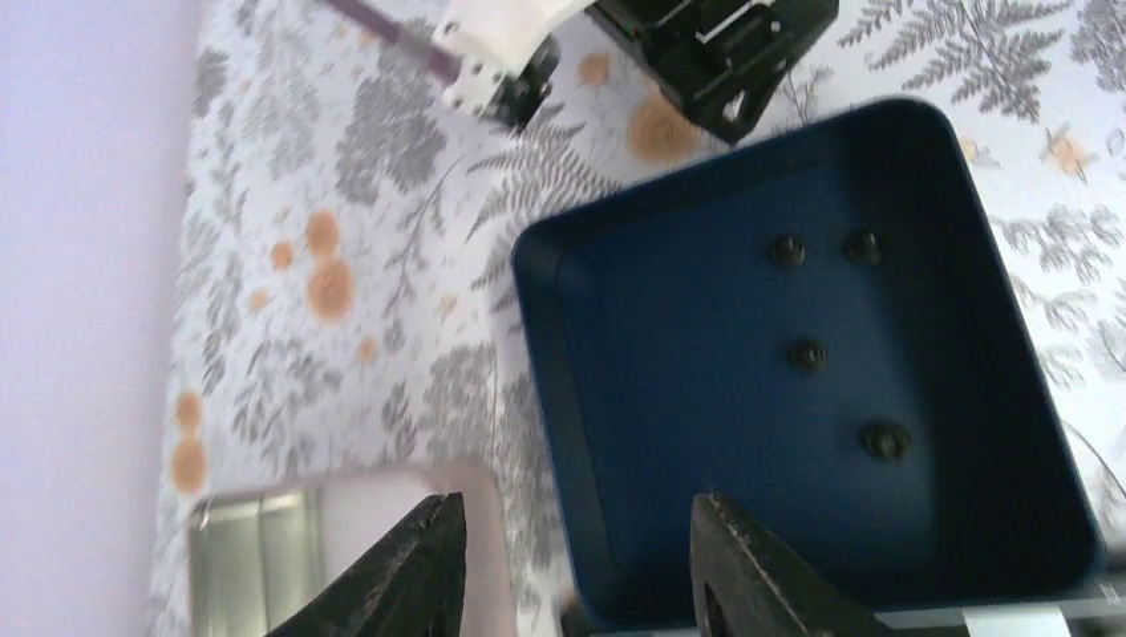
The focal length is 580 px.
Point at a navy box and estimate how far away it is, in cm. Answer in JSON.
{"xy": [665, 400], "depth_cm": 29.2}
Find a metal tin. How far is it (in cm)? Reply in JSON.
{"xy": [254, 559], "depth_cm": 37.3}
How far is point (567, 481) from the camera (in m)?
0.269
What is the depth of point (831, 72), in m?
0.278
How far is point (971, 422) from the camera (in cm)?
24.1
